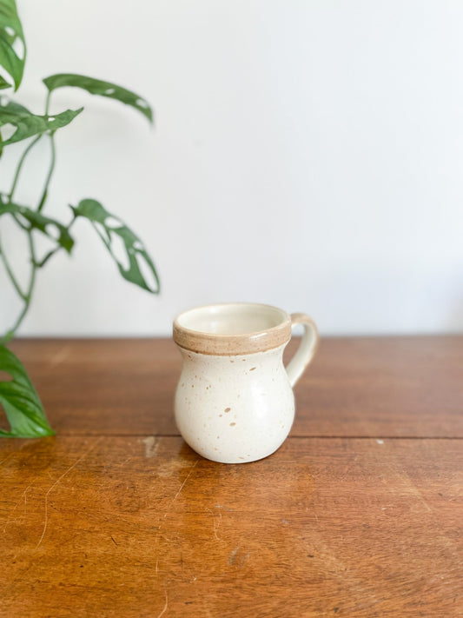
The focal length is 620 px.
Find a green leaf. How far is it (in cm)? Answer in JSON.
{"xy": [100, 90], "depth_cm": 50.6}
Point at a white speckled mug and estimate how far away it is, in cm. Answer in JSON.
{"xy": [238, 379], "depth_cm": 42.9}
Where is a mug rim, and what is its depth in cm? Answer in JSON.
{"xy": [232, 339], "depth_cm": 41.5}
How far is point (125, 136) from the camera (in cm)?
65.3
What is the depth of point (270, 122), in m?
0.639
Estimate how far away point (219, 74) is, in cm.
62.8
